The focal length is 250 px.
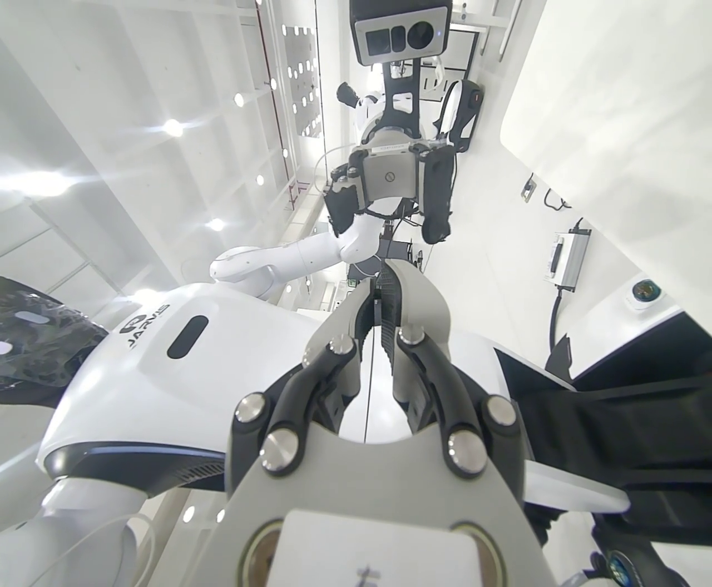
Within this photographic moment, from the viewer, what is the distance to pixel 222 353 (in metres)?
0.35

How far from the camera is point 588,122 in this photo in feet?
1.09

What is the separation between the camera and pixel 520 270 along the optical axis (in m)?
1.61

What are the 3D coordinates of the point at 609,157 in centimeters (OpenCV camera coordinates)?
(27.7, -14.1, 29.6)

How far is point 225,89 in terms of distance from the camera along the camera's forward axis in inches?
201.55

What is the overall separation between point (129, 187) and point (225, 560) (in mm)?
5576

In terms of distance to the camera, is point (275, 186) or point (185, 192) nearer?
point (185, 192)

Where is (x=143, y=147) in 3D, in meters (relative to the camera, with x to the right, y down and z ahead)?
(-3.708, -2.028, 3.939)

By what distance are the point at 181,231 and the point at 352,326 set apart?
5893 mm

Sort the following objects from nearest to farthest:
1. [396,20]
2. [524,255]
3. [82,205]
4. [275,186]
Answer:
1. [396,20]
2. [524,255]
3. [82,205]
4. [275,186]

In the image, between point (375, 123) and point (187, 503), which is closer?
point (375, 123)

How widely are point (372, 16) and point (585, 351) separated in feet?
2.71

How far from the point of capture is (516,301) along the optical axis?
1.62m

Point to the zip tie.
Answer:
(370, 388)

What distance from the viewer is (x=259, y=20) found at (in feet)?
18.66

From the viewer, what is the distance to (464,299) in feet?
8.30

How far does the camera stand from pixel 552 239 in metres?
1.36

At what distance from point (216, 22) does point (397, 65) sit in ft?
23.79
